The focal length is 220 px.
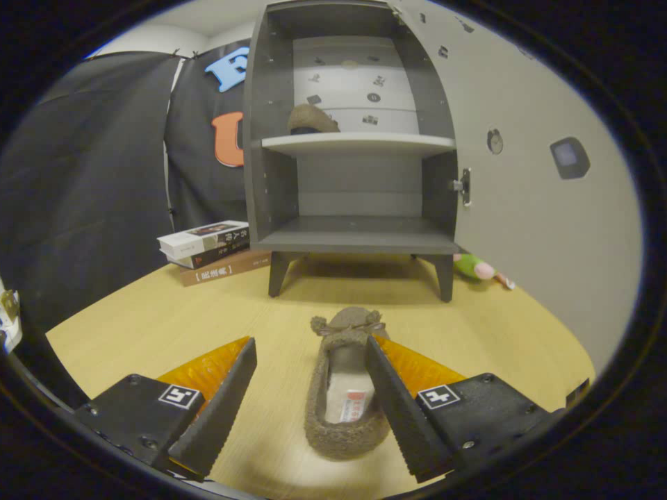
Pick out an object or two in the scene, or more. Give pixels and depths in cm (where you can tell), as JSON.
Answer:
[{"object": "light wooden table", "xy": [156, 326], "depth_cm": 28.3}, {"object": "slipper", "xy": [343, 389]}]

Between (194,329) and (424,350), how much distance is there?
36.9 cm

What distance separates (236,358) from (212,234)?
1.541ft

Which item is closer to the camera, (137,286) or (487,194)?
(487,194)

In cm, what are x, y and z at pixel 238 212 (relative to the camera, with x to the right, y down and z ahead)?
(-38.4, -17.7, 84.7)

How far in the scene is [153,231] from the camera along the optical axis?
29.95 inches

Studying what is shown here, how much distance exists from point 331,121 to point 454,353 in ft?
1.696

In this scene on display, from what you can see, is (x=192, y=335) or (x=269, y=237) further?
(x=269, y=237)

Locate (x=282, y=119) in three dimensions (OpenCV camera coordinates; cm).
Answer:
(-10.9, -35.5, 42.9)

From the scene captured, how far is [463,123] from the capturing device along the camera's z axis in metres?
0.254

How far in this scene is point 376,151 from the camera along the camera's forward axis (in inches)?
17.06

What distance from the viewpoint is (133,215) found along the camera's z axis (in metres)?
0.644

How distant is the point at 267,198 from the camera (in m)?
0.387

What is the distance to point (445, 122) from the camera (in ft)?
1.084

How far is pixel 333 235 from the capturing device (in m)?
0.404

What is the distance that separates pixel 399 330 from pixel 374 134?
373 mm

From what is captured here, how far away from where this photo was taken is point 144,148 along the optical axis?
620mm
